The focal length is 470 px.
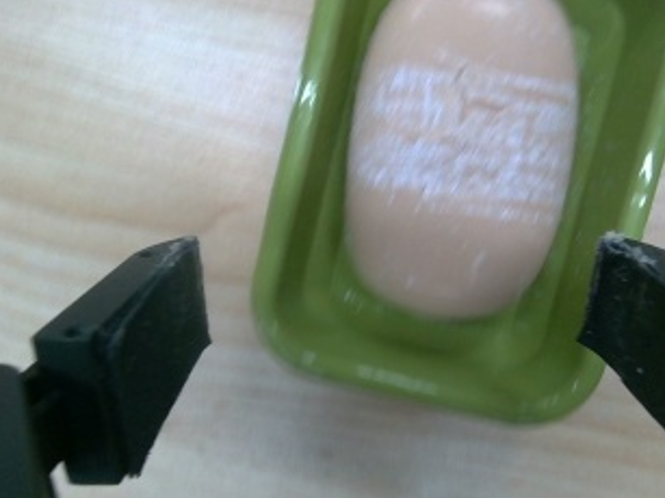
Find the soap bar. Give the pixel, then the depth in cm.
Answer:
(464,139), 10.5 cm

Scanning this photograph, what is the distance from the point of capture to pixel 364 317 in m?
0.13

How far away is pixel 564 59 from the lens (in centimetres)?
10.5

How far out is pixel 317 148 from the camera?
11.5 centimetres

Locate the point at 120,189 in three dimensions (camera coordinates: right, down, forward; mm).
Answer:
(-69, -20, 160)

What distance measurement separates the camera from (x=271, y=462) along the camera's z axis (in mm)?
162

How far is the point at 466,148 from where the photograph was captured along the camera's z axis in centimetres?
10.5

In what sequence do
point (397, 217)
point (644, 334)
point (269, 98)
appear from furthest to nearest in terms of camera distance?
point (269, 98), point (397, 217), point (644, 334)

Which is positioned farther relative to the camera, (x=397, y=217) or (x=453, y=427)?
(x=453, y=427)

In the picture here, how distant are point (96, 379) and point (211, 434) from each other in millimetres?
110

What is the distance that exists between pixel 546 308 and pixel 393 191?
61 mm

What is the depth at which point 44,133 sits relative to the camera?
0.531 ft

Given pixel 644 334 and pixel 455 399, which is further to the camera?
pixel 455 399

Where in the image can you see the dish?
[313, 256]

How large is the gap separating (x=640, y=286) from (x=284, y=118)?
11.1cm

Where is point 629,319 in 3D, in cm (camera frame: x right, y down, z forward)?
(5.4, 1.3, 8.1)

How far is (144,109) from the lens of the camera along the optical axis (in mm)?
156

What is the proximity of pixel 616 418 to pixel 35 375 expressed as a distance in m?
0.16

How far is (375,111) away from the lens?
110 mm
